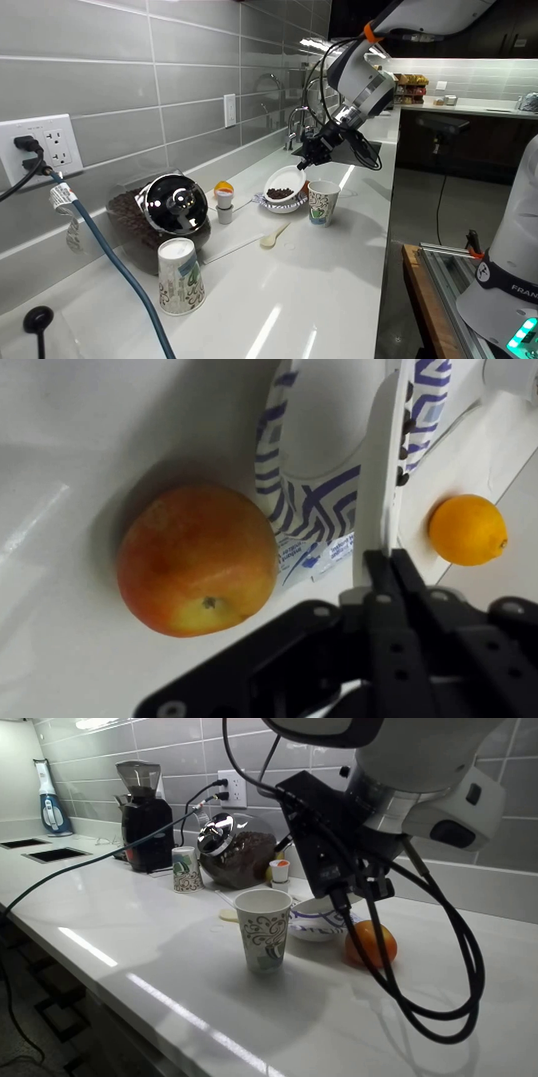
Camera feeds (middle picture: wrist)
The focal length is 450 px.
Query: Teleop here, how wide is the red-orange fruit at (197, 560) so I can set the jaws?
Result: 7.7cm.
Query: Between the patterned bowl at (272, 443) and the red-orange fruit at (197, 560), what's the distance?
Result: 7.2cm.
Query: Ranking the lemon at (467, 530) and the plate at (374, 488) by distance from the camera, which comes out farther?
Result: The lemon.
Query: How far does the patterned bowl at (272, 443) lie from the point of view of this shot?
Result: 22.9cm.
